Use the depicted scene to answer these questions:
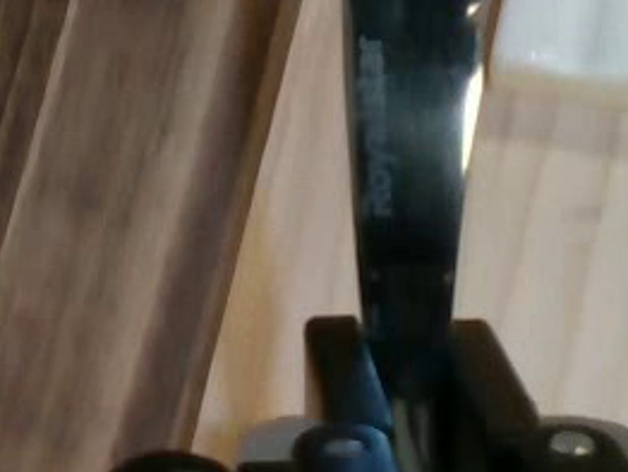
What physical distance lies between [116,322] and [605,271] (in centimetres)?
15.7

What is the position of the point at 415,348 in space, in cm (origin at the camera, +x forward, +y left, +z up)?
(17.5, -1.2, -1.3)

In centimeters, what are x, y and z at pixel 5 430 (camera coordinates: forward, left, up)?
(30.7, 6.6, -4.2)

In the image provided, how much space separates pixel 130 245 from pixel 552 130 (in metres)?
0.153

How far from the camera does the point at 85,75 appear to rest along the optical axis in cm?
32.0

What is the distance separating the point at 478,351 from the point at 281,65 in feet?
0.509

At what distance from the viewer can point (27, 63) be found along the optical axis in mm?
323

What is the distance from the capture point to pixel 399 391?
17.7cm

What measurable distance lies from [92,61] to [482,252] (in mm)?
141

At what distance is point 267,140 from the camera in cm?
31.8

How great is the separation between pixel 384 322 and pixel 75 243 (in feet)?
0.497

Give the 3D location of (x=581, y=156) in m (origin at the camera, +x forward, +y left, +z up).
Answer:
(0.415, -0.074, 0.022)

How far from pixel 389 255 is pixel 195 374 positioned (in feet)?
0.464

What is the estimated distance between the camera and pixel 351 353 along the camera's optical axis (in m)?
0.173

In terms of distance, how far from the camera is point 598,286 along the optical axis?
1.340 ft

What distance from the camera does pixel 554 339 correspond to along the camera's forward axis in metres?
0.408

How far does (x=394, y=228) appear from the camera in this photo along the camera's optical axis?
16.9 cm

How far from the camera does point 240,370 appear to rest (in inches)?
12.51
